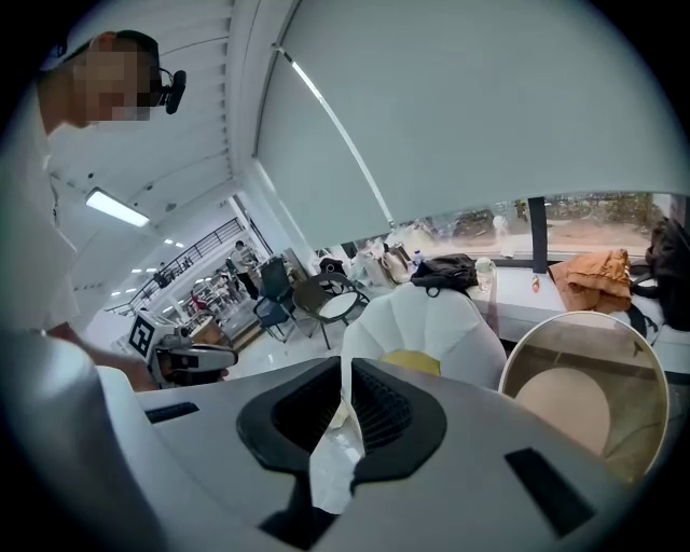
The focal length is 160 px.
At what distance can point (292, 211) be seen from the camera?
228.6 centimetres

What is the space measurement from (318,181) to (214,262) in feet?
14.814

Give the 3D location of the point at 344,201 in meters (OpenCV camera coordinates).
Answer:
(-0.001, -0.655, 1.329)

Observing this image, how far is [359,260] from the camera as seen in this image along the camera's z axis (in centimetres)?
137.6

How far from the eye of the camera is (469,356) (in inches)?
20.02

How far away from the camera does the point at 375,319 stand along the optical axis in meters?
0.978

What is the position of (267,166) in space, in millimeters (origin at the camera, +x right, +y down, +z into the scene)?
(-1121, -1614, 1984)

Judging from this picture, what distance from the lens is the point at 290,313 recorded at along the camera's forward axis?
5.921 ft

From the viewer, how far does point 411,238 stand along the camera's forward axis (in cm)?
132.1

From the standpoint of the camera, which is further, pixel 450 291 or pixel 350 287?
pixel 350 287

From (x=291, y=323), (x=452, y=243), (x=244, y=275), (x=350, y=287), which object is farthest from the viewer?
(x=244, y=275)

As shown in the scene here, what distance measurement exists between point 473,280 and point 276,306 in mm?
1879

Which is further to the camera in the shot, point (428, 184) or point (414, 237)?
point (414, 237)

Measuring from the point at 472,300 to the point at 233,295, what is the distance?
4789mm

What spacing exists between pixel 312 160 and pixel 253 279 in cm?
321.0

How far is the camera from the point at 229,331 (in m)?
3.098

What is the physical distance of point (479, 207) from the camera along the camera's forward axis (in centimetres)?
60.8
